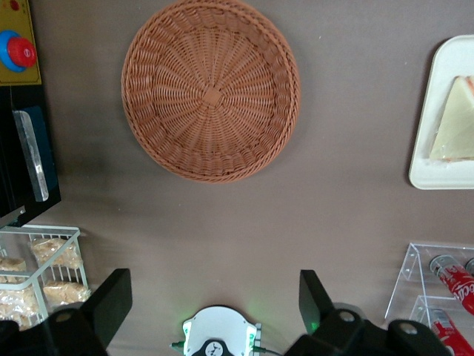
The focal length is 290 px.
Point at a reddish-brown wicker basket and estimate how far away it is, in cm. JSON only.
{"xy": [211, 78], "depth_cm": 49.4}
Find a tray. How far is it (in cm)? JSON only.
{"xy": [453, 59], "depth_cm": 46.9}
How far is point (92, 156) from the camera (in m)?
0.579
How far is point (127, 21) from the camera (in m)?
0.479
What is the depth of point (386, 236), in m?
0.611
